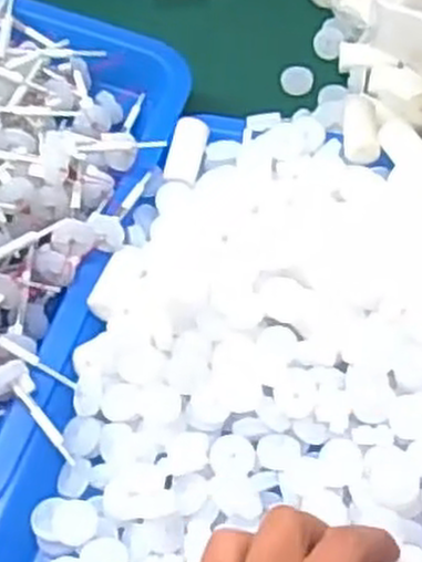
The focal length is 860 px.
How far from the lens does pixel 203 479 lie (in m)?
0.41

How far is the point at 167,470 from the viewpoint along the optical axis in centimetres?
41.7

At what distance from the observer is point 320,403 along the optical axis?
1.366ft

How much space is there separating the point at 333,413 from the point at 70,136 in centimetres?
21.2

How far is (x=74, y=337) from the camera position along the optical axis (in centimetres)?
45.1

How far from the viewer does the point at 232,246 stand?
0.47 m

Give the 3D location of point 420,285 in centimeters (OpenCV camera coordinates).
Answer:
(10.7, 0.3, 43.6)

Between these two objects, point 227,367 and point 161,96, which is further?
point 161,96

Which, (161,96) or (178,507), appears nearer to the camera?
(178,507)

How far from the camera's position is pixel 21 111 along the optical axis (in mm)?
514

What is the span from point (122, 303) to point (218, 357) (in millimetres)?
59

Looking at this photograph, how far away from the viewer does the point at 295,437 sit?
1.373 ft

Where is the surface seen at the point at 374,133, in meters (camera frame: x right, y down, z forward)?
(0.094, -0.084, 0.499)

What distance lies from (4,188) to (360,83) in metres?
0.25

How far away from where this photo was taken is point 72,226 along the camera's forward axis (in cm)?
46.0

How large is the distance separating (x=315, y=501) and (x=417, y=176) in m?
0.19

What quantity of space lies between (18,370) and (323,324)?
15.3 cm

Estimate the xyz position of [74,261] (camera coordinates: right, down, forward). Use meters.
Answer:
(-0.070, -0.009, 0.460)

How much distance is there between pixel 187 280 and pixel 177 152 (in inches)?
4.02

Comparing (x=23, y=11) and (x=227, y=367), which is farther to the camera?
(x=23, y=11)

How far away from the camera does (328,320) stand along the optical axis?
43.9 centimetres
